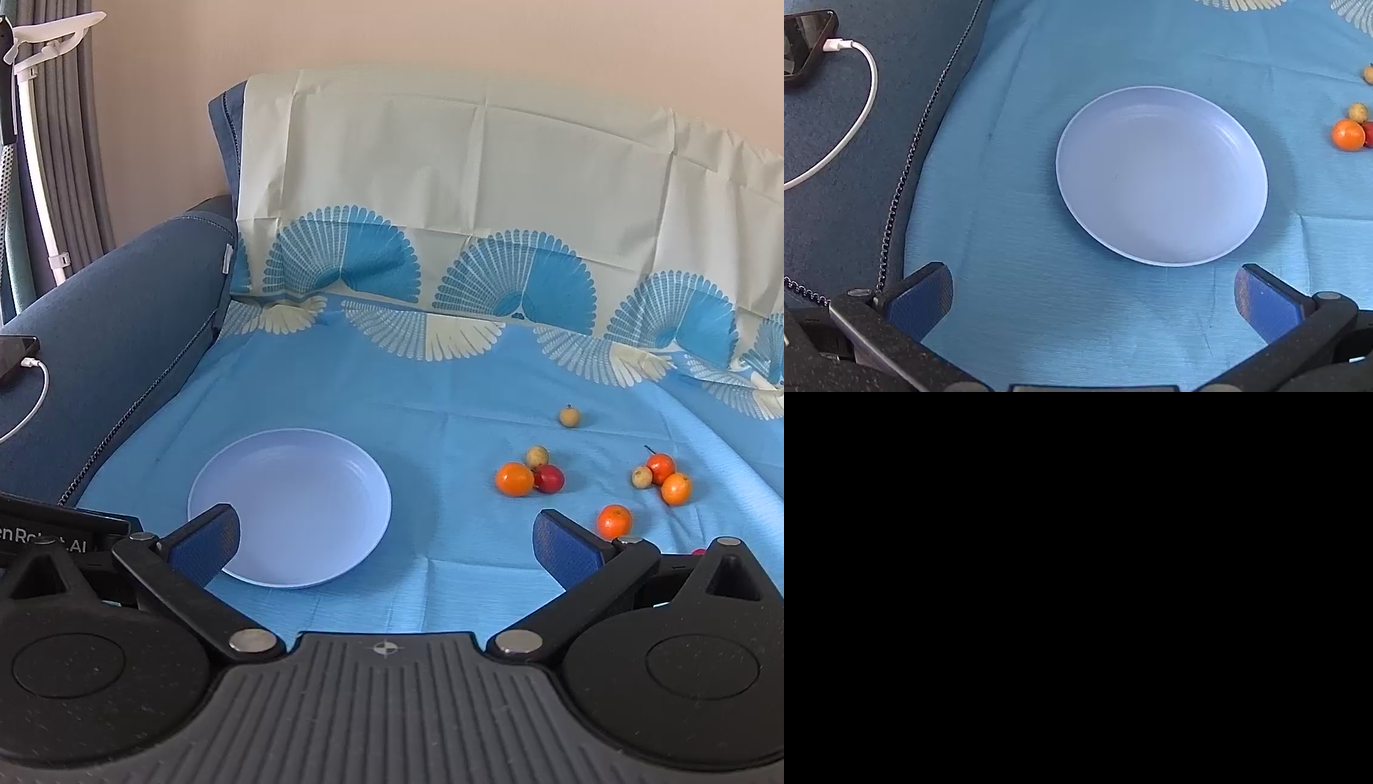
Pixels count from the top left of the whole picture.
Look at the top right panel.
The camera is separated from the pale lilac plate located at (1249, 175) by 398 mm.
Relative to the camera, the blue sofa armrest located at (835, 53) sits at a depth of 271 mm.
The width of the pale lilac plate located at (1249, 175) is 197 mm.
